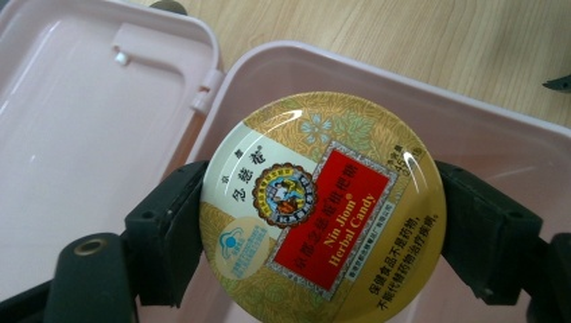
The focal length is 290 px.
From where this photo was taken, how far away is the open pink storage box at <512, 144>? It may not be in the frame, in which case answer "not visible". around 5.3 inches
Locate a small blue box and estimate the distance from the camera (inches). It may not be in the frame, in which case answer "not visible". not visible
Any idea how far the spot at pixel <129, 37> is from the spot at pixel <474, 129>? around 7.6 inches
